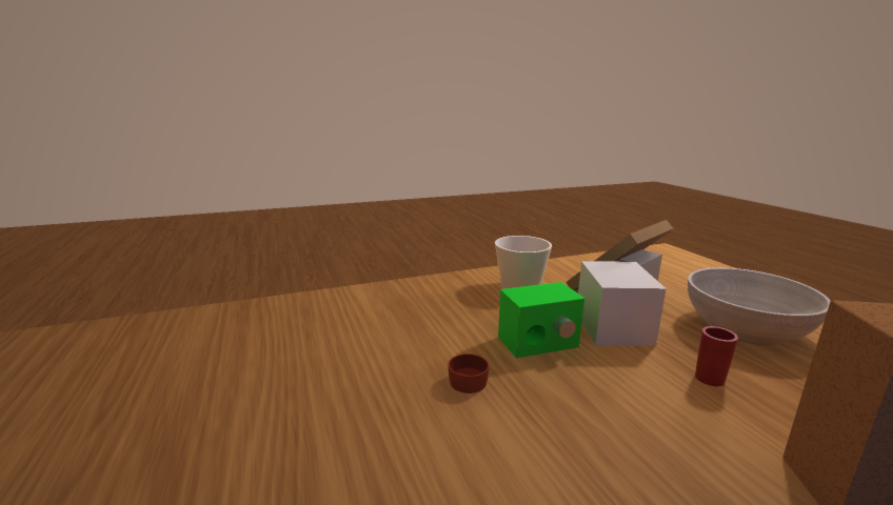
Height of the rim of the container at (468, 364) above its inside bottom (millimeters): 16
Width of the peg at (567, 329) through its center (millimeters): 21
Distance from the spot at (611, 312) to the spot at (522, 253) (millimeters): 161
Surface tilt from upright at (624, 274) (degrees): 90
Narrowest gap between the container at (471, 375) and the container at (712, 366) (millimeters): 226
